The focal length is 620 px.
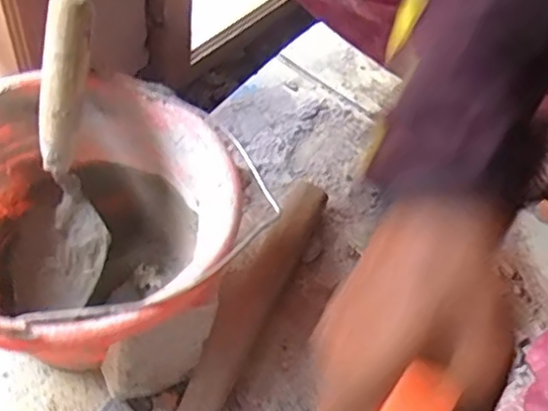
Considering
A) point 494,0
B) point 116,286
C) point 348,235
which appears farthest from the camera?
point 348,235

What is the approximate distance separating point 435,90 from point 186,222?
276mm

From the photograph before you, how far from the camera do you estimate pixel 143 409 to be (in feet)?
1.606

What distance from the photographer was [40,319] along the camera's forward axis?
1.177ft

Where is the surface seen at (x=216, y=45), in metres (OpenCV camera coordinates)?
(-0.077, -0.205, 0.816)

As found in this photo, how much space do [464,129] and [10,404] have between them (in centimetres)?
41.3

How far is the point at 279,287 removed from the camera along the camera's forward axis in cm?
56.2

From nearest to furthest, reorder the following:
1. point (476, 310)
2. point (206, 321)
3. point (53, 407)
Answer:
1. point (476, 310)
2. point (206, 321)
3. point (53, 407)

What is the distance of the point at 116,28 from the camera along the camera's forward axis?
655 mm

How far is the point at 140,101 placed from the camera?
486 mm

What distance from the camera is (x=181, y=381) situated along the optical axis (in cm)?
50.0

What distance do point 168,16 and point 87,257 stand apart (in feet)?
1.084

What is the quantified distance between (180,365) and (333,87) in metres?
0.396

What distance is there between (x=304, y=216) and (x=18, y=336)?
1.033ft

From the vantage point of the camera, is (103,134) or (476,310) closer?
(476,310)

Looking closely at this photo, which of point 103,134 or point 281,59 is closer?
point 103,134

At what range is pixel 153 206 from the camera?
555 mm

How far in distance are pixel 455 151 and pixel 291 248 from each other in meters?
0.334

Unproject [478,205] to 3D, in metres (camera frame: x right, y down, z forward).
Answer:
(0.077, 0.001, 0.256)

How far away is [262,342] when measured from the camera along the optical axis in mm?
538

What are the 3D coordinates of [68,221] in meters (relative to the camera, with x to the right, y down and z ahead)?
(-0.176, 0.014, 0.508)

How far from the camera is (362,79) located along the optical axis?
0.758 metres

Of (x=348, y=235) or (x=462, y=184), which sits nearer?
(x=462, y=184)
